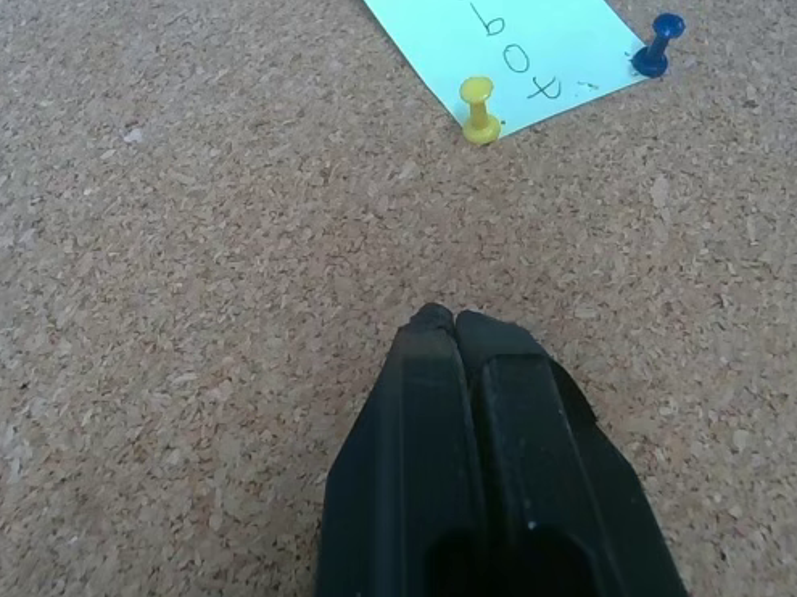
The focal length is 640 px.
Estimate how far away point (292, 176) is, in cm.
13.0
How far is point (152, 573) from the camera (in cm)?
8.9
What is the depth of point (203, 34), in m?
0.16
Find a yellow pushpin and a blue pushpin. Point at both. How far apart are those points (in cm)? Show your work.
Yellow pushpin: at (479, 110), depth ≈ 12.6 cm
Blue pushpin: at (659, 45), depth ≈ 13.8 cm
Gap across the image ≈ 4.5 cm
Depth gap = 13.8 - 12.6 = 1.2 cm
Straight-line distance = √(gap across the image² + depth gap²) = √(4.5² + 1.2²) = 4.7 cm
